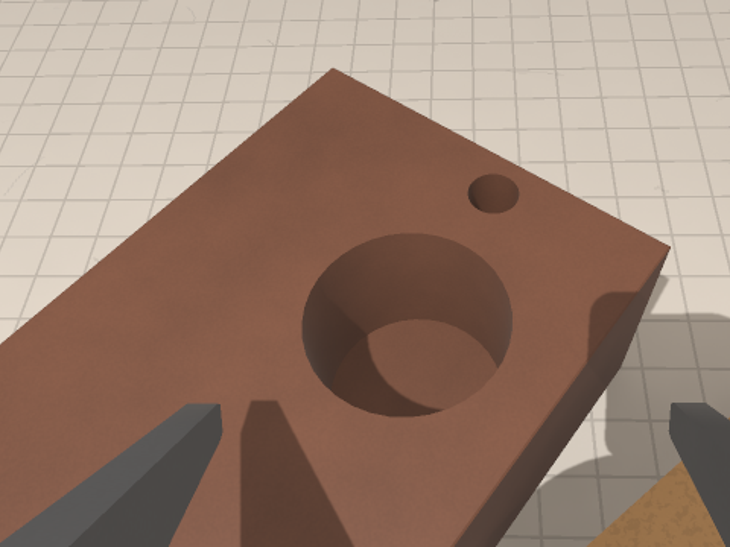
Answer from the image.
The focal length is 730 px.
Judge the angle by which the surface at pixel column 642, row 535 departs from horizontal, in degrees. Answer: 0°
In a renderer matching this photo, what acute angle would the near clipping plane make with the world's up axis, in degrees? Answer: 56°
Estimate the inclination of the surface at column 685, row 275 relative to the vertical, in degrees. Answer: 90°
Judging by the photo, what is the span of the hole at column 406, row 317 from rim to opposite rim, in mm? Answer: 53 mm
